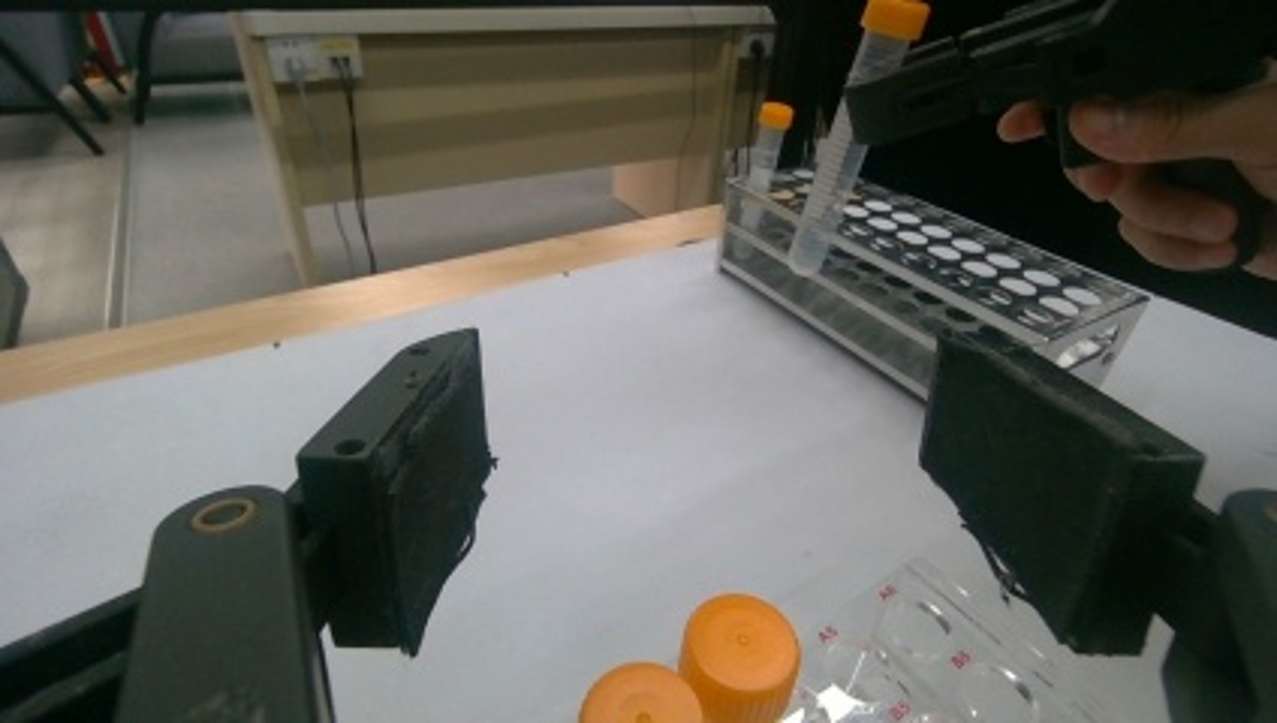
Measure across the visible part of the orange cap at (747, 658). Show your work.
Real size ≈ 2.0 cm
Endpoints: (682, 658), (796, 658)
Size in the image = 796 - 682 = 114 px
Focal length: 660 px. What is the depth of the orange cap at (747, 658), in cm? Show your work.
Distance = focal length × real size / size in the image = 660 × 2.0 / 114 = 11.6 cm
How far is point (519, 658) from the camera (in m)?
0.239
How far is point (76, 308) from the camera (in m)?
1.690
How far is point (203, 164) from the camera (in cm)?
265.0
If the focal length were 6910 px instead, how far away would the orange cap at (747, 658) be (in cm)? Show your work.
Distance = focal length × real size / size in the image = 6910 × 2.0 / 114 = 121.2 cm
